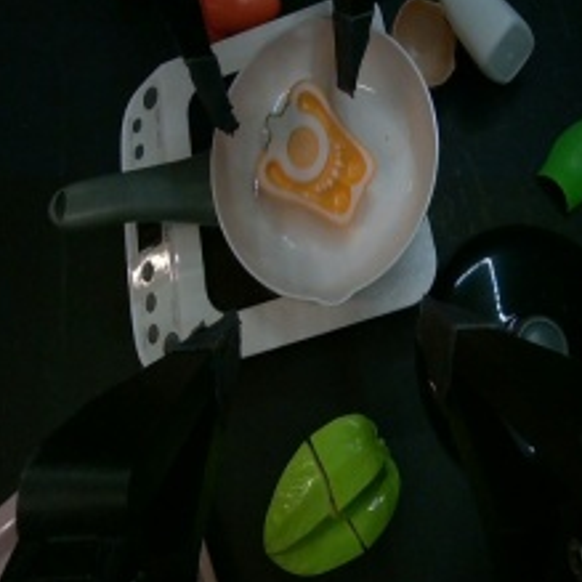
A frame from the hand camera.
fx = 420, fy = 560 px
Give me the range from the camera to the spot at pixel (147, 14). Measure in centimetres. Reply in plain English. -> The camera is 32.4 cm from the spot at pixel (147, 14).
Does the spot at pixel (354, 530) sit beyond the 31 cm mark from the camera? -> no
The spot at pixel (562, 288) is how far from the camera (centimetres)? Reply in plain English. -> The depth is 22.8 cm.
Camera-to-spot at pixel (445, 442) range (centimetres)? Reply in plain English. -> Somewhere near 23.3 cm.
